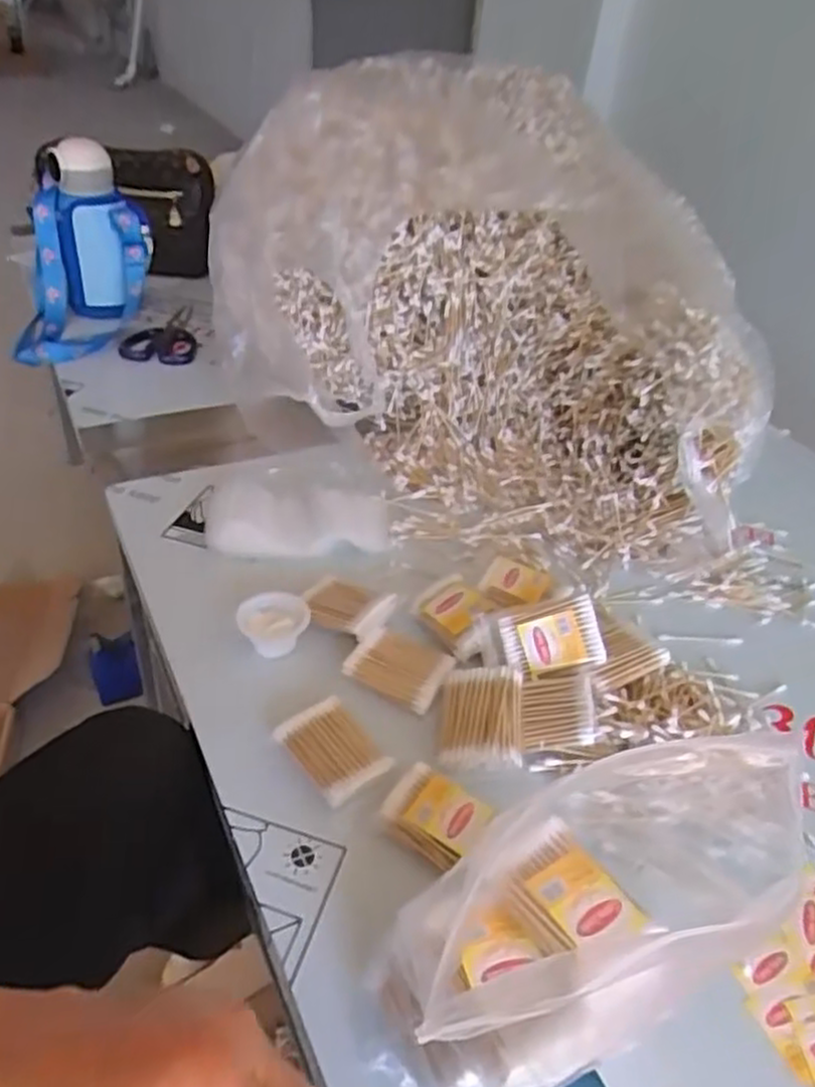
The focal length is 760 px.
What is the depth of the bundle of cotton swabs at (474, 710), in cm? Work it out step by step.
Opposite edges: (479, 667), (479, 763)
Physical span ≈ 6.7 cm
Apparent span = 763 - 667 = 96 px
Distance from the camera = focal length * physical span / apparent span = 760 * 6.7 / 96 = 53.0 cm
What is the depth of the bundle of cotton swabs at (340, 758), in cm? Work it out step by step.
Opposite edges: (300, 712), (364, 786)
Physical span ≈ 6.6 cm
Apparent span = sqrt((364 - 300)^2 + (786 - 712)^2) = 98 px
Distance from the camera = focal length * physical span / apparent span = 760 * 6.6 / 98 = 51.2 cm
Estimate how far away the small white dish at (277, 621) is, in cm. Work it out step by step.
Opposite edges: (235, 619), (310, 619)
Physical span ≈ 5.9 cm
Apparent span = 310 - 235 = 75 px
Distance from the camera = focal length * physical span / apparent span = 760 * 5.9 / 75 = 59.8 cm
